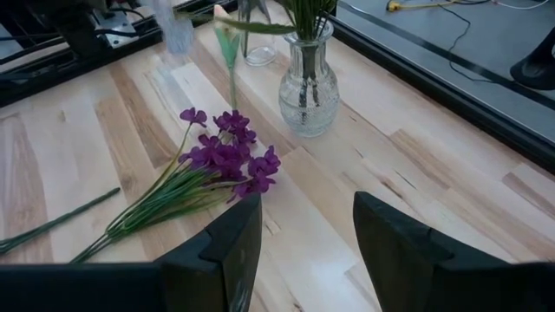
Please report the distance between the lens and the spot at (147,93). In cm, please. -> around 45.7 centimetres
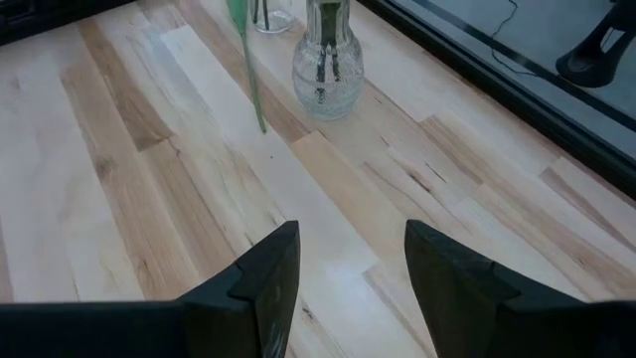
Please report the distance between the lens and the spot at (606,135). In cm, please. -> around 32.1 centimetres
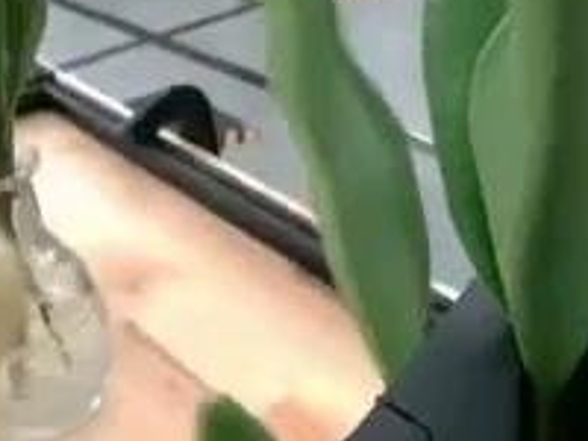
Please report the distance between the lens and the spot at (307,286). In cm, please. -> around 56.6 centimetres
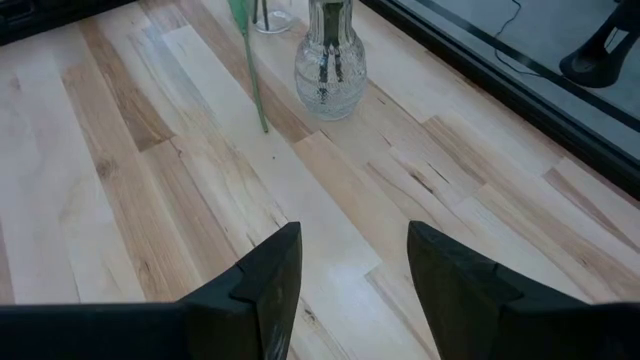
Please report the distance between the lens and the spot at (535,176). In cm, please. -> around 31.6 centimetres
